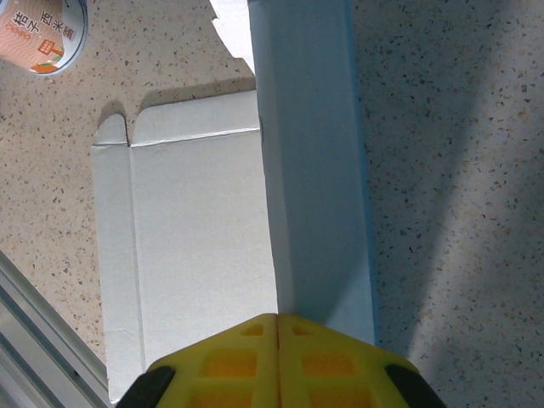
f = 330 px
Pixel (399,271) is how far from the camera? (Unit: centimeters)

About 21.6 cm from the camera.

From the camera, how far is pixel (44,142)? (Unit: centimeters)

Depth: 27.2 cm.

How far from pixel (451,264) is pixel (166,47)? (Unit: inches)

Around 10.0 in, point to point.

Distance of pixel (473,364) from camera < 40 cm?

Yes.

